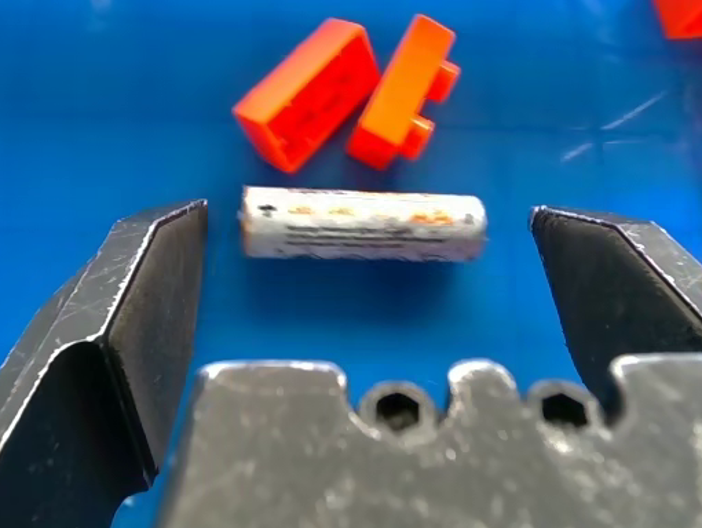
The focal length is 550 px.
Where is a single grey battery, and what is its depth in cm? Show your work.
Pixel: (362, 224)
Edges: (239, 221), (484, 231)
Size in pixels = √((484 − 239)² + (231 − 221)²) = 245 px
Physical size ≈ 5.6 cm
Distance = focal length × physical size ÷ size in pixels = 550 × 5.6 ÷ 245 = 12.6 cm
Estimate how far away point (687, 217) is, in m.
0.153
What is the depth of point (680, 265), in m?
0.070
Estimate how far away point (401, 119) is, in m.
0.123
